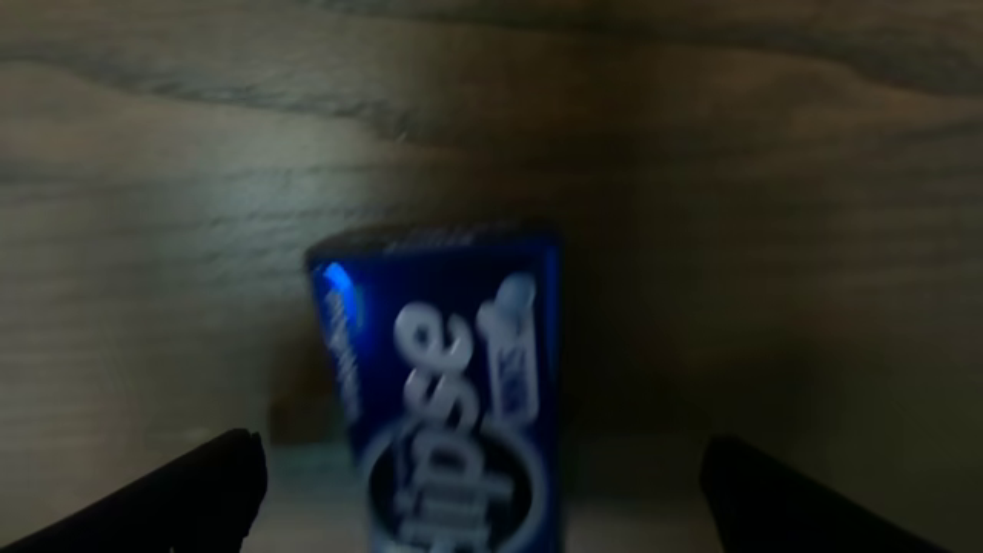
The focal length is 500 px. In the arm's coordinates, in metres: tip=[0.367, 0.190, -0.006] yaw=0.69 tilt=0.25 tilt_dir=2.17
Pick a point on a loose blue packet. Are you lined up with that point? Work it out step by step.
Loose blue packet: pixel (446, 383)
Spot straight below the gripper: (490, 435)
Gap right in the image ≈ -0.008 m
Gap up in the image ≈ 0.019 m
Image right, in the arm's axes = (cos(yaw), sin(yaw)) = (cos(0.69), sin(0.69)) = (0.771, 0.637)
Image up, in the arm's axes = (-sin(yaw), cos(yaw)) = (-0.637, 0.771)
Move = gap right * image right + gap up * image up = -0.008 * (0.771, 0.637) + 0.019 * (-0.637, 0.771) = (-0.018, 0.010) m
New position = tip + move = (0.367, 0.190) + (-0.018, 0.010) = (0.349, 0.200) m
Distance to move = sqrt((-0.018)^2 + 0.010^2) = 0.021 m
Lined up (within 0.02 m)? 0.021 >= 0.02, so no
